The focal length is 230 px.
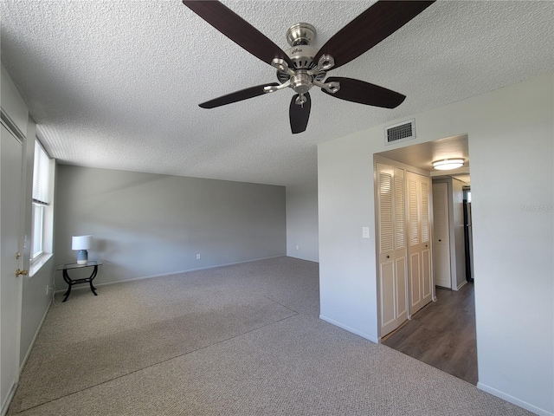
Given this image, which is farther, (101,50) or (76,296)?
(76,296)

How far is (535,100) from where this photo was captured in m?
1.63

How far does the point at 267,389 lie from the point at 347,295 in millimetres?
1373

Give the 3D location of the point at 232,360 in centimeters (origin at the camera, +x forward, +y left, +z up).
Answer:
(219, 42, -143)

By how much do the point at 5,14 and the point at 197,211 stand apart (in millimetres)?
4926

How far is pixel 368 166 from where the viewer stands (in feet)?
8.45

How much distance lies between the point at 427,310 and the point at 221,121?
3655 millimetres

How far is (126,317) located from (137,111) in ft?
8.72

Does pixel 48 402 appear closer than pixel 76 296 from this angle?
Yes

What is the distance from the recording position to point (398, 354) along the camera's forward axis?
2275 millimetres

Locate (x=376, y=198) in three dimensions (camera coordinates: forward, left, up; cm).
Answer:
(255, -108, 11)

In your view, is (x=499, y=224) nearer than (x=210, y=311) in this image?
Yes

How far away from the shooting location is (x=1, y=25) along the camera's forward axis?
1164 mm

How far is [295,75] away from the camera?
113 cm

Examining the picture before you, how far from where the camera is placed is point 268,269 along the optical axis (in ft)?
19.4

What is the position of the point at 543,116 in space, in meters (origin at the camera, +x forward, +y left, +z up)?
(1.60, -1.82, 0.62)

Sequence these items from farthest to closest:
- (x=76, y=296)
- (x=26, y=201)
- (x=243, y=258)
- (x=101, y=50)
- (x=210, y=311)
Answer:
(x=243, y=258) > (x=76, y=296) > (x=210, y=311) > (x=26, y=201) > (x=101, y=50)

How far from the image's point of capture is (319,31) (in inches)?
47.4

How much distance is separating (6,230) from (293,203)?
6.37m

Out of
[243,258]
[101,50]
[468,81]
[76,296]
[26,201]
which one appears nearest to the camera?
[101,50]

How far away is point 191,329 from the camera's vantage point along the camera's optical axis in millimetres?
2797

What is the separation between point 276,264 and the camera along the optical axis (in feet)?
21.0

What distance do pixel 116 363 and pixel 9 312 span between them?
0.93 meters
